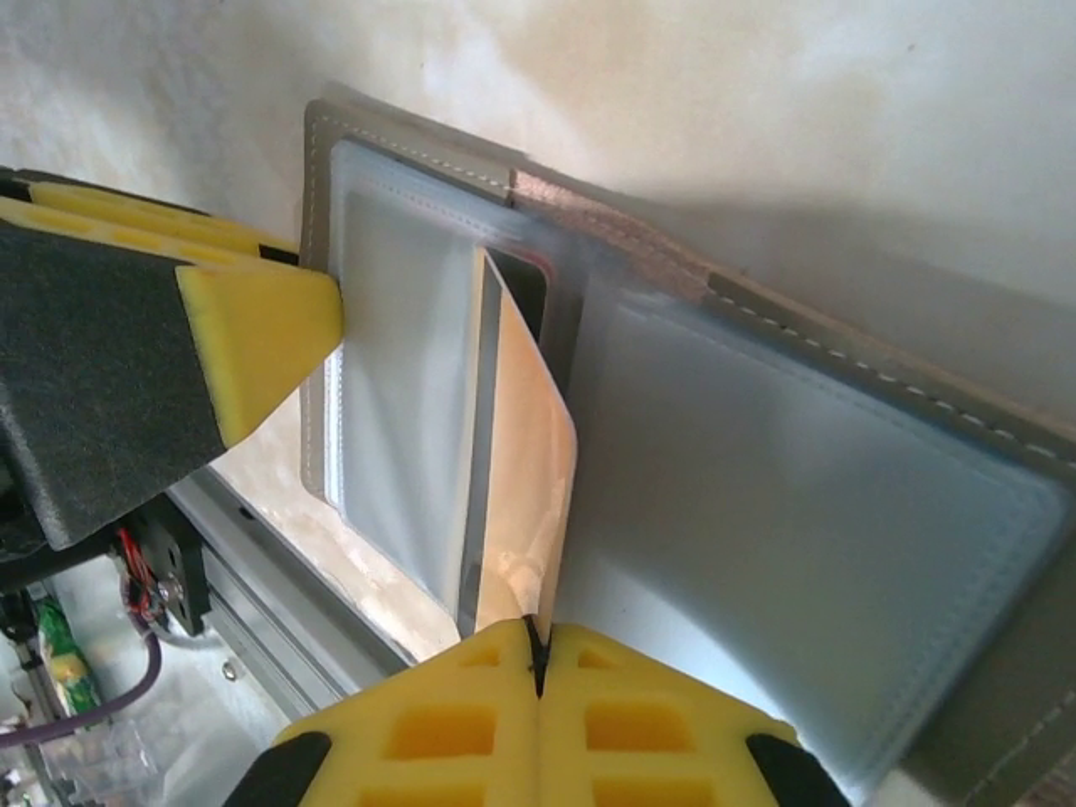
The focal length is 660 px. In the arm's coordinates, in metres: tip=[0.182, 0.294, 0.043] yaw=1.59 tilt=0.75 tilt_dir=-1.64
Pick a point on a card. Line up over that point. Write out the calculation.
Card: at (527, 471)
Where the gripper would land: (644, 579)
Gap right in the picture ≈ -0.020 m
Gap up in the picture ≈ 0.016 m
Picture right, in the arm's axes = (cos(yaw), sin(yaw)) = (cos(1.59), sin(1.59)) = (-0.019, 1.000)
Picture up, in the arm's axes = (-sin(yaw), cos(yaw)) = (-1.000, -0.019)
Move = gap right × picture right + gap up × picture up = -0.020 × (-0.019, 1.000) + 0.016 × (-1.000, -0.019) = (-0.016, -0.020) m
Goal = tip + move = (0.182, 0.294) + (-0.016, -0.020) = (0.166, 0.274) m
Distance to move = √((-0.016)² + (-0.020)²) = 0.026 m
Lined up before moving (within 0.02 m)? 0.026 ≥ 0.02, so no
